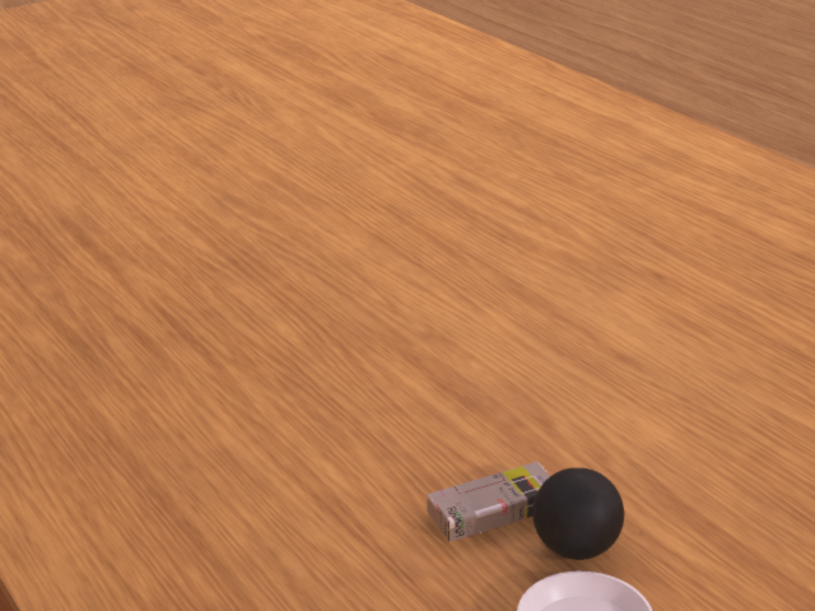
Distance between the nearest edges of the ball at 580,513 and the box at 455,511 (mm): 11
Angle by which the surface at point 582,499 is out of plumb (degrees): 56
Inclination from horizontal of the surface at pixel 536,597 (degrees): 57
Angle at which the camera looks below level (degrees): 30
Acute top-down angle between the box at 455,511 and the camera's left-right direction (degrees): 24
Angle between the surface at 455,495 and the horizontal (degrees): 0
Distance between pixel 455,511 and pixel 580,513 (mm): 72
